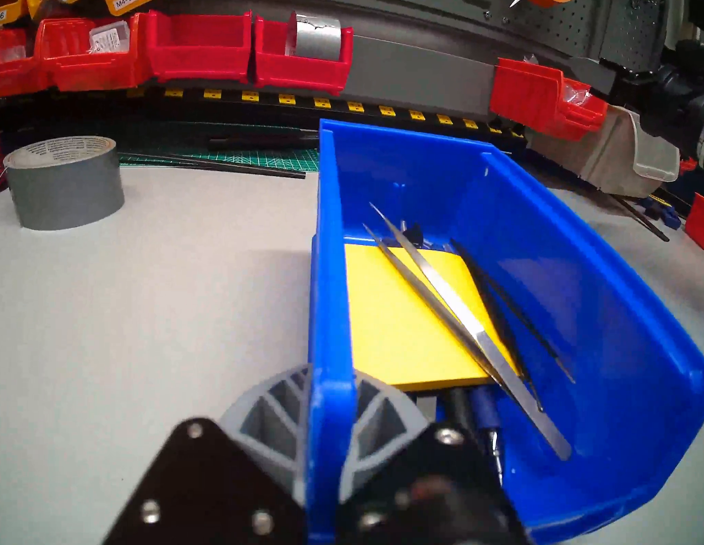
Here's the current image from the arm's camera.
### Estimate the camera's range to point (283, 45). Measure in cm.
approximately 42.2 centimeters

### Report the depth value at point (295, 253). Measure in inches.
approximately 9.3 inches

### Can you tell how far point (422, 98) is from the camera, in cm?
approximately 51.9 centimeters

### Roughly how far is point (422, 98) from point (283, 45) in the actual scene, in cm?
approximately 22.9 centimeters

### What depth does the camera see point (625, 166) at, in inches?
approximately 17.4 inches

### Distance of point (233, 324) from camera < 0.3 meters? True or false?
true

